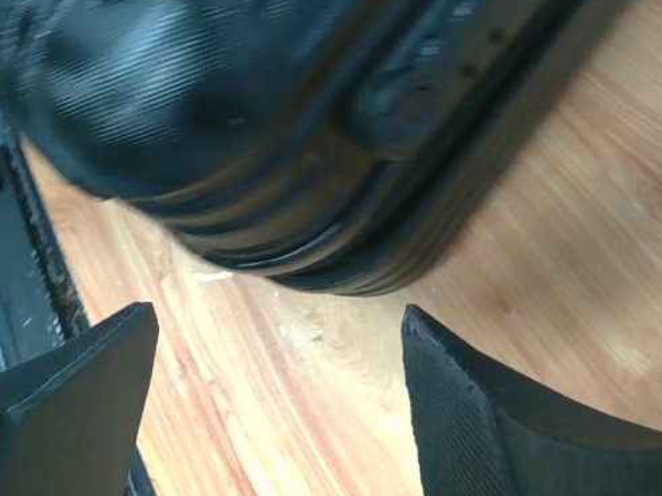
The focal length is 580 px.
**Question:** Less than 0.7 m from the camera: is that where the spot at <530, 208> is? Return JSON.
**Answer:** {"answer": true}

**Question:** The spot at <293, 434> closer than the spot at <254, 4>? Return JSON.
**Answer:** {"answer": false}

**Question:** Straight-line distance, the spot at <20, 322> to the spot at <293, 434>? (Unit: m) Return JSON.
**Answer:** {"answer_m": 0.269}

